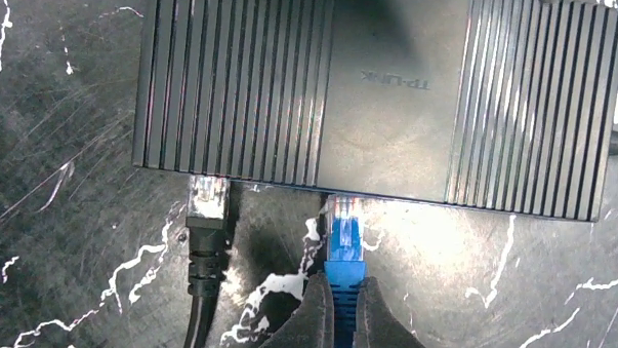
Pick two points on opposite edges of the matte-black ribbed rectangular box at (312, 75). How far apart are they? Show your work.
True span ≈ 14.0 cm
Edge pixels: (143, 55), (612, 111)
Apparent span = √((612 − 143)² + (111 − 55)²) = 472 px
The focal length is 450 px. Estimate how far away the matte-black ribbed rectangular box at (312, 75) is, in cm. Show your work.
Depth = focal length × true span ÷ apparent span = 450 × 14.0 ÷ 472 = 13.3 cm
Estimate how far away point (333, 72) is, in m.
0.13
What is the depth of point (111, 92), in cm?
14.1
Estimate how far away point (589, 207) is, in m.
0.14
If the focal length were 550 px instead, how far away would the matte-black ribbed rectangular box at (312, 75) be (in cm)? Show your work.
Depth = focal length × true span ÷ apparent span = 550 × 14.0 ÷ 472 = 16.3 cm
